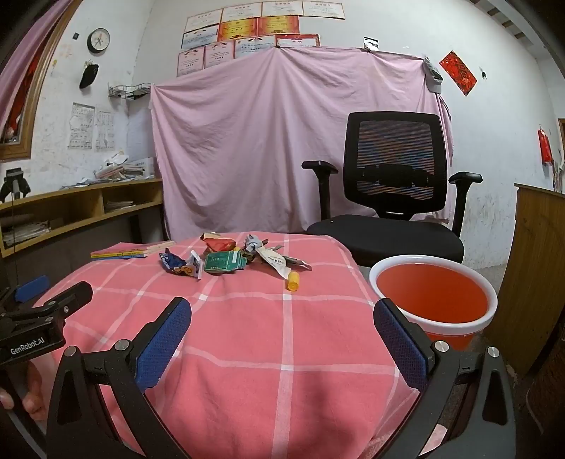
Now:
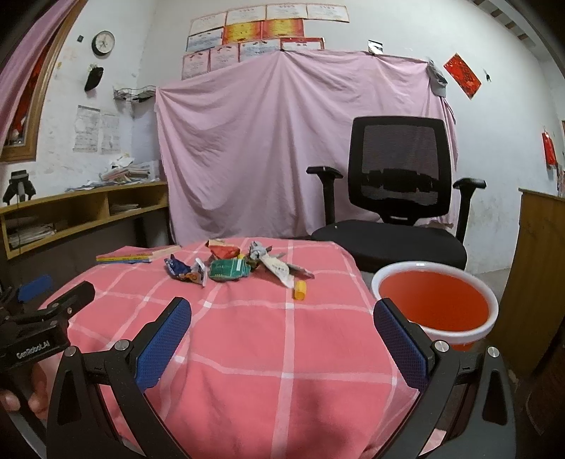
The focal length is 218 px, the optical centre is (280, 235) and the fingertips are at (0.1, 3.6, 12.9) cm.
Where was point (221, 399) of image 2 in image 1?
[217, 394]
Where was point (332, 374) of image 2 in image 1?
[332, 365]
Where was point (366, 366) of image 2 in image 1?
[367, 358]
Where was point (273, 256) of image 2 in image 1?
[270, 248]
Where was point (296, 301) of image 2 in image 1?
[293, 292]
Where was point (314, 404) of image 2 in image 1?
[316, 398]
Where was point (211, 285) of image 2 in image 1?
[206, 278]
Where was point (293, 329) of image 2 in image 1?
[292, 320]
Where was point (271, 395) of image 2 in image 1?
[269, 390]
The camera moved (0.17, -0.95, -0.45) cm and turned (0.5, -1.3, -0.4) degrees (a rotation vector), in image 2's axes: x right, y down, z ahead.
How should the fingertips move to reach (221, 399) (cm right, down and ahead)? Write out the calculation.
Same point in image 1: (217, 394)
Lens distortion: too large to triangulate
Depth ≈ 12.2 cm
Right of the camera ≈ -4.4 cm
Down from the camera ≈ 12.1 cm
Offset = (right, down, depth) − fingertips = (-4.4, 12.1, 12.2) − (0.1, 3.6, 12.9) = (-4.5, 8.5, -0.7) cm
If I closed now, would that point be between the fingertips? no
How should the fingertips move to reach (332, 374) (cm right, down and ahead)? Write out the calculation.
Same point in image 1: (332, 365)
Lens distortion: too large to triangulate
Depth ≈ 15.2 cm
Right of the camera ≈ 4.3 cm
Down from the camera ≈ 11.7 cm
Offset = (right, down, depth) − fingertips = (4.3, 11.7, 15.2) − (0.1, 3.6, 12.9) = (4.2, 8.1, 2.3) cm
If I closed now, would that point be between the fingertips? no
